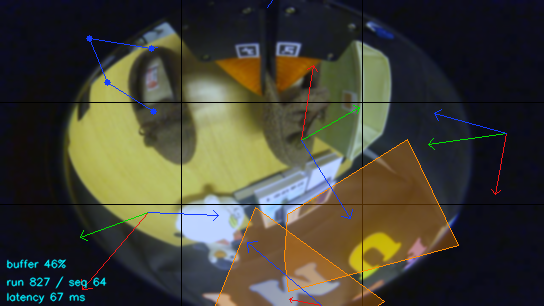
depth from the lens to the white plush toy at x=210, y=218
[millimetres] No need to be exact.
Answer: From the viewpoint of this photo, the white plush toy at x=210, y=218 is 273 mm away.
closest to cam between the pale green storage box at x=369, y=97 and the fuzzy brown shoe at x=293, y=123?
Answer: Between the pale green storage box at x=369, y=97 and the fuzzy brown shoe at x=293, y=123, the one closer to the camera is the fuzzy brown shoe.
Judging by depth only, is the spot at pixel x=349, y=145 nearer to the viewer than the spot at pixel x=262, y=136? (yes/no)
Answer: Yes
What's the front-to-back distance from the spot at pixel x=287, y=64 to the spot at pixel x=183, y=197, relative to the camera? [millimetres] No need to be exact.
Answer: The additional distance from the camera to the spot at pixel x=183, y=197, beyond the spot at pixel x=287, y=64, is 215 mm.
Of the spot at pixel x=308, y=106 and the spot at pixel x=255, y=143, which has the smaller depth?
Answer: Of the spot at pixel x=308, y=106 and the spot at pixel x=255, y=143, the lower depth value goes to the spot at pixel x=308, y=106.
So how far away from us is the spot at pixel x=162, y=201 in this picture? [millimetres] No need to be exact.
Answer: The z-distance from the camera to the spot at pixel x=162, y=201 is 269 mm.
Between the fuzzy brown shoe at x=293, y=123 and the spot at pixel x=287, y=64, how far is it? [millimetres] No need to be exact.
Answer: As the crow flies, the spot at pixel x=287, y=64 to the fuzzy brown shoe at x=293, y=123 is 71 mm.
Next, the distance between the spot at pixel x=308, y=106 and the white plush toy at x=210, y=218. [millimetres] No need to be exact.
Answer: As the crow flies, the spot at pixel x=308, y=106 to the white plush toy at x=210, y=218 is 334 mm.
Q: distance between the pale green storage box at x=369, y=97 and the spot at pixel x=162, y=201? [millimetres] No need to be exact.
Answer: Straight-line distance, the pale green storage box at x=369, y=97 to the spot at pixel x=162, y=201: 657 mm.
